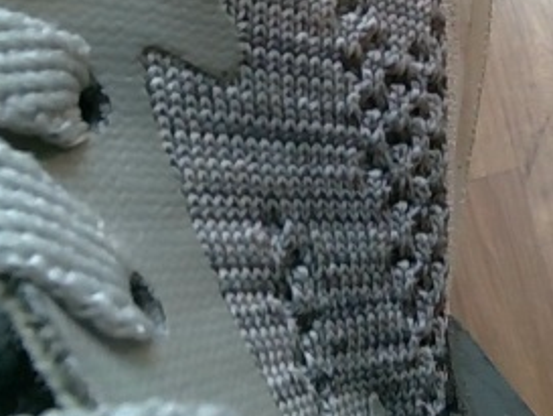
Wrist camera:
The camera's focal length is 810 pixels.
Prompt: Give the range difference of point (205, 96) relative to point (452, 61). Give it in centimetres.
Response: -2.4

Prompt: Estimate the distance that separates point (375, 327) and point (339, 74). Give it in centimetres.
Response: 2.5

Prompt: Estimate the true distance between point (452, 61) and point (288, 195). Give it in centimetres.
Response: 3.2

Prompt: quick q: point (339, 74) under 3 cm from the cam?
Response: no

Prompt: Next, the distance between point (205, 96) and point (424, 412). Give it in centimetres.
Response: 3.8

